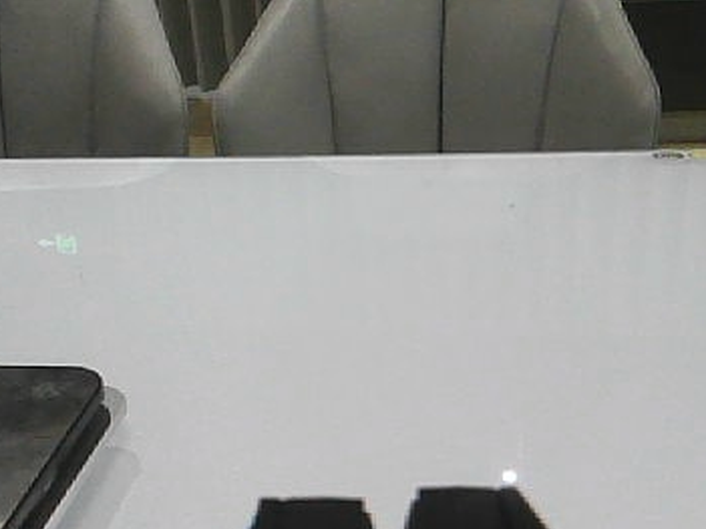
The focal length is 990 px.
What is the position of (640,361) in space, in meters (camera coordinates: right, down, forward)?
(0.152, 0.051, 0.521)

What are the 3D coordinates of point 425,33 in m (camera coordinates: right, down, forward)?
(0.083, -0.264, 1.142)

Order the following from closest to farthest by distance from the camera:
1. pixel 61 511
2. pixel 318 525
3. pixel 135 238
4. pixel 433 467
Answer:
1. pixel 318 525
2. pixel 61 511
3. pixel 433 467
4. pixel 135 238

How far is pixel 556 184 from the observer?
2.562ft

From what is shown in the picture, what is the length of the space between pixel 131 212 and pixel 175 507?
1.279 feet

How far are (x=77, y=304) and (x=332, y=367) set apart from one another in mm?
187

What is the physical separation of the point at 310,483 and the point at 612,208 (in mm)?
386

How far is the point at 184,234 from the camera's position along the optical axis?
2.387ft

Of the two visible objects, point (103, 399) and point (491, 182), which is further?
point (491, 182)

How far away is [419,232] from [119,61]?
54.9cm

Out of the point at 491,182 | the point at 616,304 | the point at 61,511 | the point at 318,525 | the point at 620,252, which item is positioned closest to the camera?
the point at 318,525

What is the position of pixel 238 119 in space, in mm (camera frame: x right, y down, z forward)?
(-124, -156, 1078)

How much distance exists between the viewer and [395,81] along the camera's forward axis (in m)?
1.144

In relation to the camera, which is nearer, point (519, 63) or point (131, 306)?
point (131, 306)

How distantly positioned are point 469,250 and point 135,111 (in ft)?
1.812

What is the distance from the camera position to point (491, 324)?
56.9 centimetres

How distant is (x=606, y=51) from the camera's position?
101.4cm

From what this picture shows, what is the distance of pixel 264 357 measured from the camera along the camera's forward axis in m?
0.547

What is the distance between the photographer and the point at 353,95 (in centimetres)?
114.1

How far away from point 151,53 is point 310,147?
0.659 ft

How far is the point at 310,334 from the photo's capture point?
569mm

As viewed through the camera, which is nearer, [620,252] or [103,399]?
[103,399]

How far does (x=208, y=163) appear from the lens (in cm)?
87.6
